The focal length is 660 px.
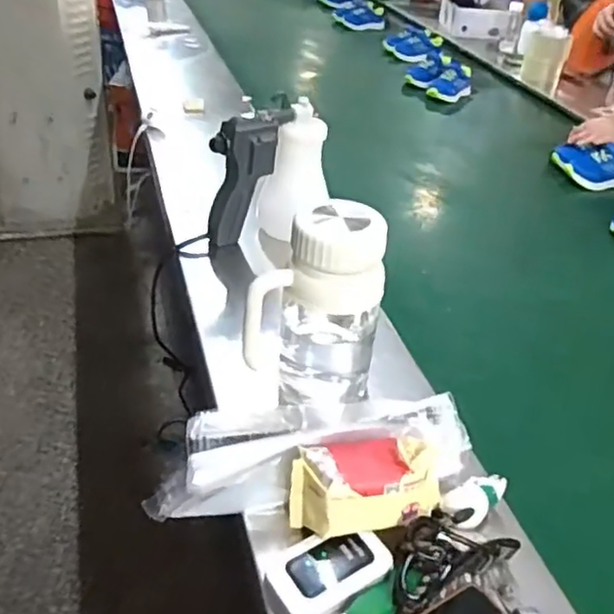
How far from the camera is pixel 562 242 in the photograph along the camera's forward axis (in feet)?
3.75

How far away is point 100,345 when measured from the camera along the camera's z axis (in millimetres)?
1786

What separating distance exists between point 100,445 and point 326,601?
110.6 centimetres

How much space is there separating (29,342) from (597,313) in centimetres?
142.7

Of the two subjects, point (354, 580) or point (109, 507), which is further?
point (109, 507)

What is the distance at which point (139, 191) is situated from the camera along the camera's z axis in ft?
7.26

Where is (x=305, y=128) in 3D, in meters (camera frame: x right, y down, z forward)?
(-0.003, -0.249, 0.913)

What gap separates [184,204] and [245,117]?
1.800 ft

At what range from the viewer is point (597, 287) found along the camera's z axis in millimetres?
1118

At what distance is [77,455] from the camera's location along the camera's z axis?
1.49 m

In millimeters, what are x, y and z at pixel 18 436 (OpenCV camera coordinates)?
(-657, 294, 1492)

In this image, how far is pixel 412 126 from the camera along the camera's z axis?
1577 millimetres

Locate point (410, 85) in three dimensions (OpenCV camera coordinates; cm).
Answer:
(26.9, -57.7, 170.3)

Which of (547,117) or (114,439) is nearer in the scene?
(114,439)

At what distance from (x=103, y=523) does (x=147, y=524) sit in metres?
0.11

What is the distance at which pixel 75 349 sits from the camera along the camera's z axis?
5.982 feet

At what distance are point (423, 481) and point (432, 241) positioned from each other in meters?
0.64

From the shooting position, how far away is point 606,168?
4.151 ft

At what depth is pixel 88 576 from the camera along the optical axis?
4.096 ft

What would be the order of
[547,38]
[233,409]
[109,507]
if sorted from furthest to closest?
[547,38] → [109,507] → [233,409]

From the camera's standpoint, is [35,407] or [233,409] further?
[35,407]

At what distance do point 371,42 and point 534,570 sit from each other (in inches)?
79.48

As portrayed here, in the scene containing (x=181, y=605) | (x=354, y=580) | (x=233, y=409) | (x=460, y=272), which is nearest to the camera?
(x=354, y=580)
